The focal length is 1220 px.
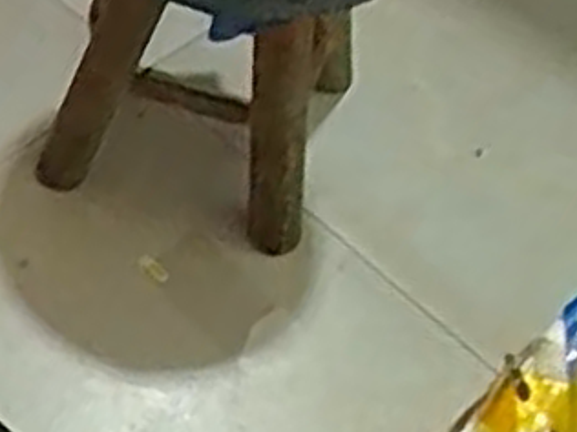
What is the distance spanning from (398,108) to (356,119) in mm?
45

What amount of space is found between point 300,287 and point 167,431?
19.0cm

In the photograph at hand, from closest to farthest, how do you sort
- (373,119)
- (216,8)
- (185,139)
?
(216,8) < (185,139) < (373,119)

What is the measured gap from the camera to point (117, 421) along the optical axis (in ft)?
3.26

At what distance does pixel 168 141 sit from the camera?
3.622ft

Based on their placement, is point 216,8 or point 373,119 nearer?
point 216,8

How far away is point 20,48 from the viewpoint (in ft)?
3.88

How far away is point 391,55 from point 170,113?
0.31m

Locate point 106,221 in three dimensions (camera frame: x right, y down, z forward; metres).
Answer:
(-0.162, 0.005, 1.083)

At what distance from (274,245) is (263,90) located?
0.18 metres

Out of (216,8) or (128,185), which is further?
(128,185)

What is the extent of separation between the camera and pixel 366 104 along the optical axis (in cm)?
126.6

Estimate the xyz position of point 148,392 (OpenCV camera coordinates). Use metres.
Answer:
(-0.116, 0.146, 1.012)

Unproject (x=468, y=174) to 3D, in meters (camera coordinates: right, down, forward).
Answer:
(0.178, -0.044, 1.268)

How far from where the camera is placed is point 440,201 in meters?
1.26

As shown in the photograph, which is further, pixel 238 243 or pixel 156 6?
pixel 238 243

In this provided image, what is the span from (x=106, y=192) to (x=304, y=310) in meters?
0.20

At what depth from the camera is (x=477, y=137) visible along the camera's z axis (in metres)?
1.28

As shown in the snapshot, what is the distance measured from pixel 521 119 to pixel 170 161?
0.39m

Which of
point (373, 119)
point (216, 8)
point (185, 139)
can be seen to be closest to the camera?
point (216, 8)

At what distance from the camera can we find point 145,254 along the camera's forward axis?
107.4cm

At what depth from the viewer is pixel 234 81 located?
3.743 feet

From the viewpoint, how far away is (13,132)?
1.13 metres
